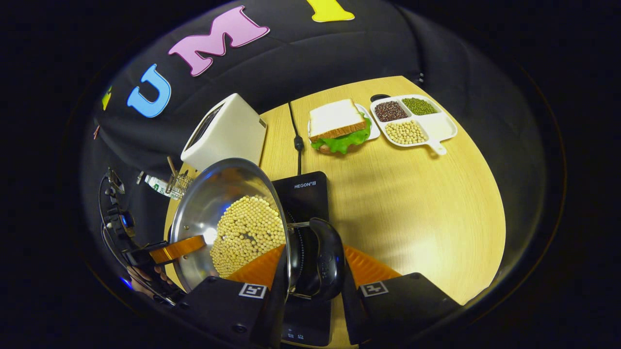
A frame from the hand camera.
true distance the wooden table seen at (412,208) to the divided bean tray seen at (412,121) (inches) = 6.9
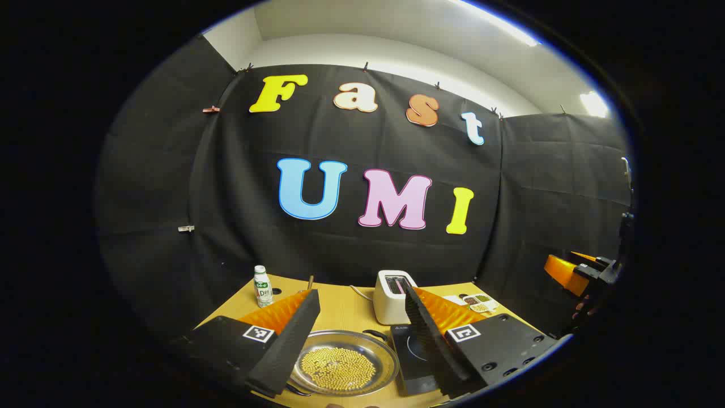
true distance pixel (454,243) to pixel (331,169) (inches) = 31.3
